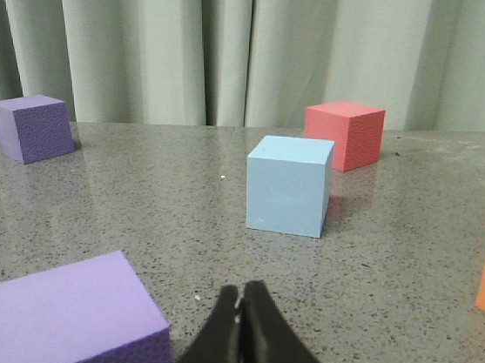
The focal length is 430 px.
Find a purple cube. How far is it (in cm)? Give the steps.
Position in the image: (32, 128)
Opposite edges: (26, 97), (40, 159)
Apparent span = sqrt((40 - 26)^2 + (159 - 97)^2) = 64 px
True span: about 7.5 cm
Depth = focal length * true span / apparent span = 430 * 7.5 / 64 = 50.4 cm
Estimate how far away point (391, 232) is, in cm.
33.8
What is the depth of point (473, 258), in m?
0.305
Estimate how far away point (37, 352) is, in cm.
14.2
